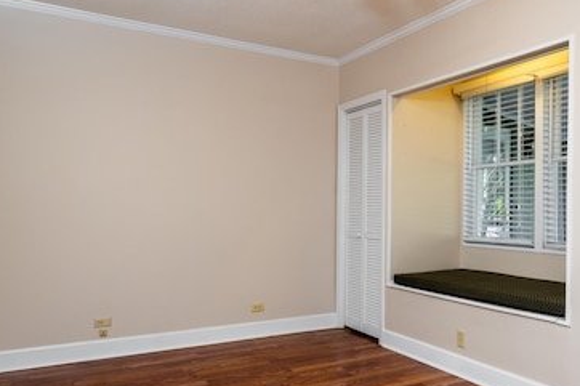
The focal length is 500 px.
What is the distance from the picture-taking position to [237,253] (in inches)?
186

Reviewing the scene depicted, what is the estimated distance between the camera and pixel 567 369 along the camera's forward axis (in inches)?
108

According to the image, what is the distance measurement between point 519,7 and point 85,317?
3934mm

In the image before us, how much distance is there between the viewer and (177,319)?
4.44 m

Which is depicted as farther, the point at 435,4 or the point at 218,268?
the point at 218,268

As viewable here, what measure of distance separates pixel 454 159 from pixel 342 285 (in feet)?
5.57

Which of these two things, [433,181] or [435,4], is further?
[433,181]

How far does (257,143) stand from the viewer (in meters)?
4.85

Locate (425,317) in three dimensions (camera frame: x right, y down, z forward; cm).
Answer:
(111, 102, 392)

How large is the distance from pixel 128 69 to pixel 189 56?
53 cm

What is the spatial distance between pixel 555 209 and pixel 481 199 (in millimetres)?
782

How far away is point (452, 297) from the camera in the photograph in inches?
144

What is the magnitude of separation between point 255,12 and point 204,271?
2235mm

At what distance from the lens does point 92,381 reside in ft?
11.9

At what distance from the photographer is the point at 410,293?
13.5 ft

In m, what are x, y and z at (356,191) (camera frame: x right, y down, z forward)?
(0.67, -0.01, 4.94)

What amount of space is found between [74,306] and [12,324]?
423 mm

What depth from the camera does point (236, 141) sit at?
187 inches

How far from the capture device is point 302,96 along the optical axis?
16.7ft

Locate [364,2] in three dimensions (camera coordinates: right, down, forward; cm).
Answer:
(57, -140, 376)
